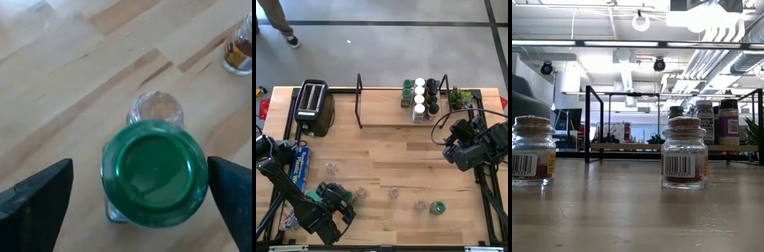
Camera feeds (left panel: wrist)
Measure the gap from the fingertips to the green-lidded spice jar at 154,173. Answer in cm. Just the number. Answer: 1.7
